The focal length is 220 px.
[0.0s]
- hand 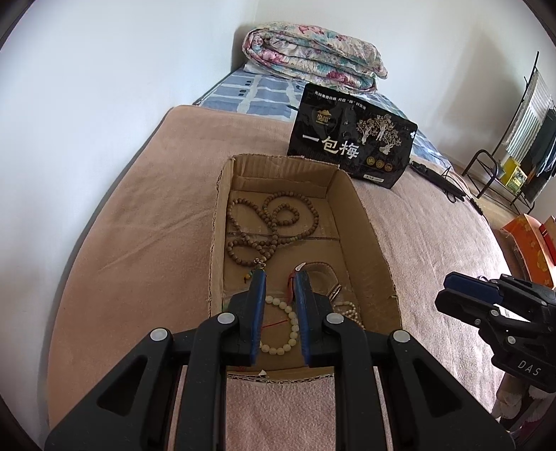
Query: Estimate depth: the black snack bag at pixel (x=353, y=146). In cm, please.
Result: 37.4 cm
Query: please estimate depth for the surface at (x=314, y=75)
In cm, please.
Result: 90.2 cm
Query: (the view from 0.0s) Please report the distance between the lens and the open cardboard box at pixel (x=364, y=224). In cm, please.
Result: 25.5 cm
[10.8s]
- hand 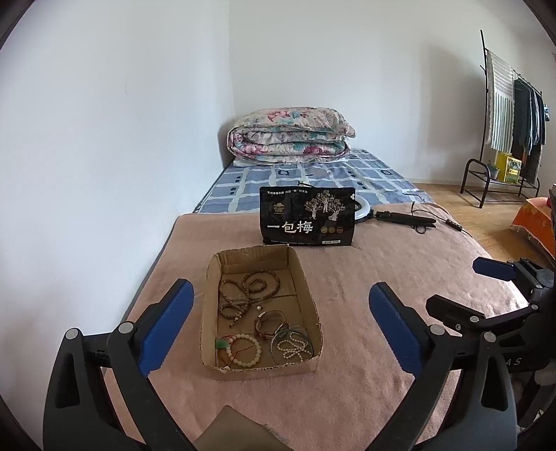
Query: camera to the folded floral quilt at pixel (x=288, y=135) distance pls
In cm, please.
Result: 117.5 cm
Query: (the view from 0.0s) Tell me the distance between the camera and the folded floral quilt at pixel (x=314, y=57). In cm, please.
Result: 82.4 cm
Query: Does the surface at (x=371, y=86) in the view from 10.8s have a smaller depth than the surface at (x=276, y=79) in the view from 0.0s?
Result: No
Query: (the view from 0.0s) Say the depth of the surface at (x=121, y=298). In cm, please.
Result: 18.9 cm
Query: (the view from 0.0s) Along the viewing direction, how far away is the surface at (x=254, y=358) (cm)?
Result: 6.8 cm
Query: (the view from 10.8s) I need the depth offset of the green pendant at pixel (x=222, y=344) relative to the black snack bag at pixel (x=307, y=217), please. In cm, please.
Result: -22.4 cm
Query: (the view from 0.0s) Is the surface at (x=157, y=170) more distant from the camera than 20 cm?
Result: Yes
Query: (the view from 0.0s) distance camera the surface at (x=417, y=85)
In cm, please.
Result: 121.1 cm
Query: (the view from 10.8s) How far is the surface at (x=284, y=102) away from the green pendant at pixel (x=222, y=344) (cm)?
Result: 164.0 cm
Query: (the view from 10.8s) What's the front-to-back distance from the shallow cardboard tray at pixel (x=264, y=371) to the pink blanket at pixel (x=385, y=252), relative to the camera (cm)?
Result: 26.9 cm
